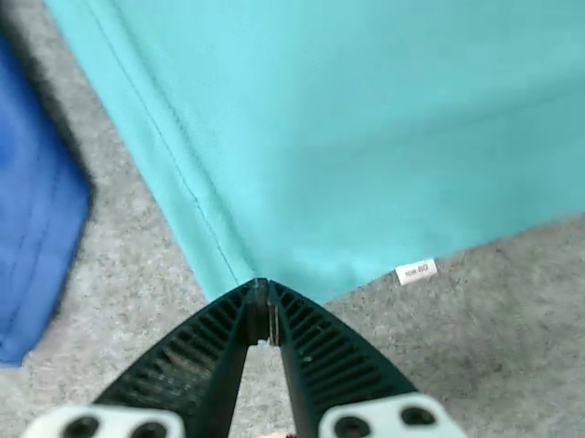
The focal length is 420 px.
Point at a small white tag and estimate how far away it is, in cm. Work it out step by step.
Pixel: (417, 271)
Endpoints: (397, 277), (435, 264)
Apparent size = sqrt((435 - 397)^2 + (277 - 264)^2) = 40 px
Physical size: about 1.5 cm
Distance from the camera = focal length * physical size / apparent size = 420 * 1.5 / 40 = 15.8 cm
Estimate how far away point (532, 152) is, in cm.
14.1
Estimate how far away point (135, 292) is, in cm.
16.3
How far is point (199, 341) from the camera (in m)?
0.094
